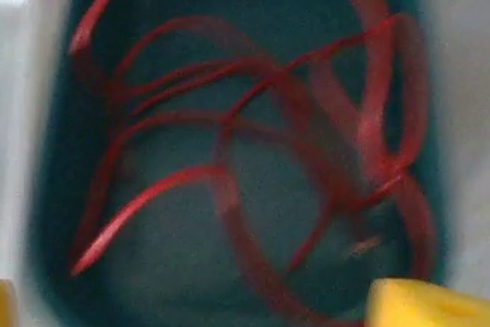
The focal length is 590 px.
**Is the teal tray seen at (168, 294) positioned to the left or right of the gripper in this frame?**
Left, no doubt.

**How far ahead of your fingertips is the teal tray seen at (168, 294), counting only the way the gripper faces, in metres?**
Around 0.135 m to go.

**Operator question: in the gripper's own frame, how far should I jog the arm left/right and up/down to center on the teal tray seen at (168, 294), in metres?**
Go 0.010 m left and 0.132 m down.

